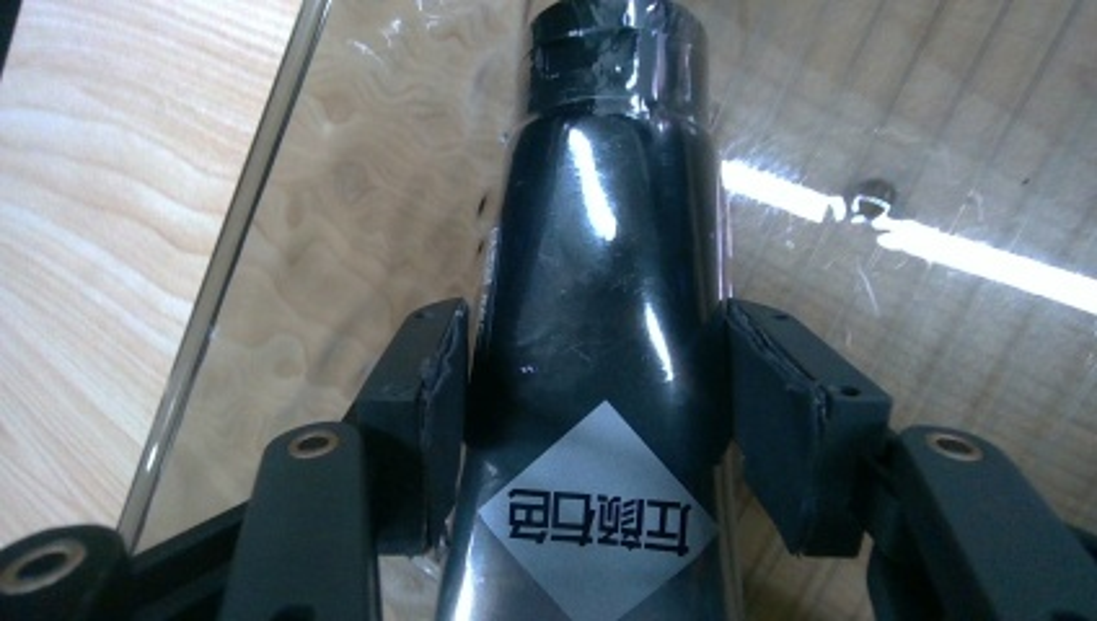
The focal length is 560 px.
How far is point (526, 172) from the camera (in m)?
0.089
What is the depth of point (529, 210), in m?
0.088
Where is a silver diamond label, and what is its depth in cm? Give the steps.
Location: (596, 518)
Endpoints: (541, 457), (658, 588)
Size in the image = √((658 − 541)² + (588 − 457)²) = 176 px
True size ≈ 2.3 cm
Distance = focal length × true size ÷ size in the image = 560 × 2.3 ÷ 176 = 7.3 cm
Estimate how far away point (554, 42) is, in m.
0.088
